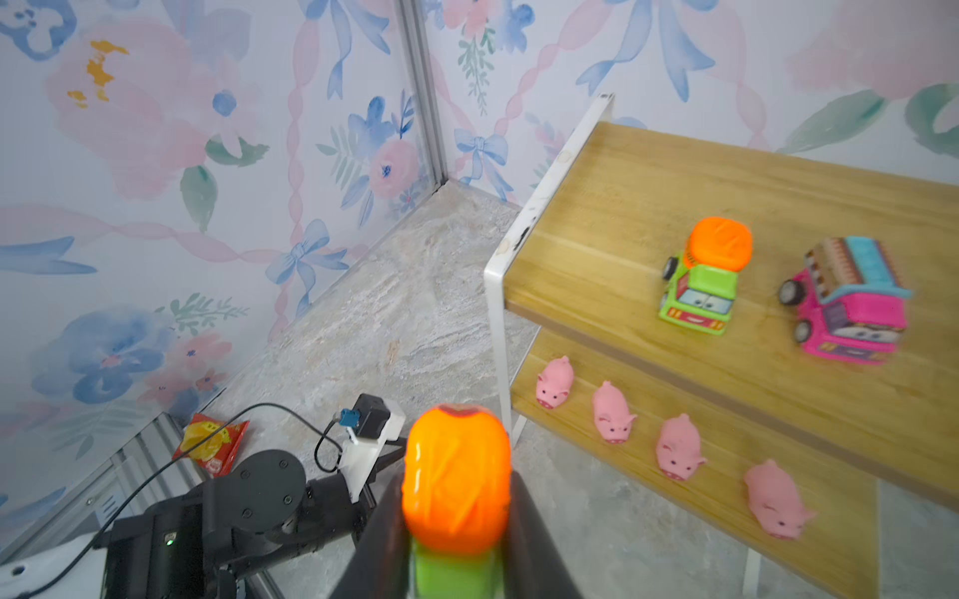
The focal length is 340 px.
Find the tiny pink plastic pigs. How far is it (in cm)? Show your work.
Position in the image: (612, 412)
Opposite edges: (594, 424), (627, 403)
Span in pixels = √((627 - 594)² + (424 - 403)²) = 39 px
Actual span ≈ 3.4 cm
Depth = focal length · actual span / span in pixels = 340 · 3.4 / 39 = 29.6 cm
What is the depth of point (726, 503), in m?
0.276
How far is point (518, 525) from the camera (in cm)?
7.1
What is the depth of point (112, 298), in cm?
45.5
